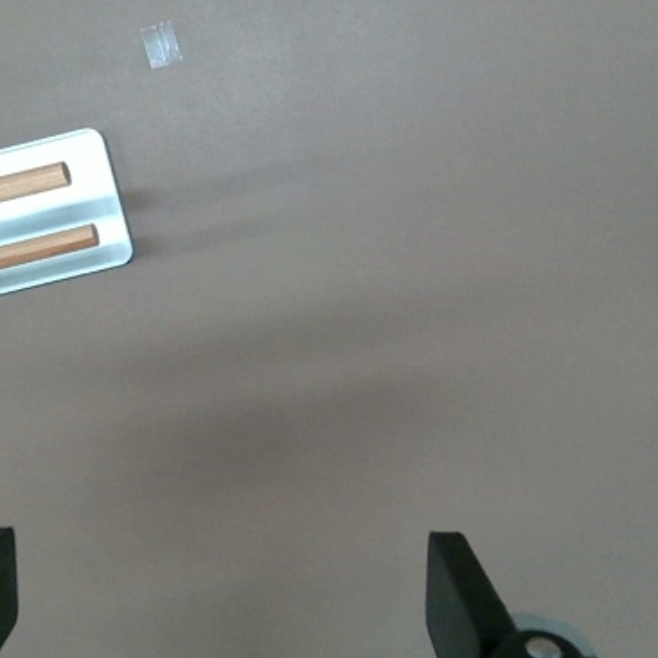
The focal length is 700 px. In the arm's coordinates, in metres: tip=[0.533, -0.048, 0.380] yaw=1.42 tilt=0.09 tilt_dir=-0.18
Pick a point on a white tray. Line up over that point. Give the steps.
White tray: at (85, 202)
Spot straight below the gripper: (256, 271)
Offset right in the image: about -0.130 m
Offset up in the image: about 0.057 m
Image right, in the arm's axes = (cos(yaw), sin(yaw)) = (cos(1.42), sin(1.42)) = (0.150, 0.989)
Image up, in the arm's axes = (-sin(yaw), cos(yaw)) = (-0.989, 0.150)
Move = offset right * image right + offset up * image up = -0.130 * (0.150, 0.989) + 0.057 * (-0.989, 0.150) = (-0.076, -0.120) m
New position = tip + move = (0.533, -0.048) + (-0.076, -0.120) = (0.457, -0.168) m
Distance to move = sqrt((-0.076)^2 + (-0.120)^2) = 0.142 m
Lined up already (within 0.02 m)? 0.142 >= 0.02, so no
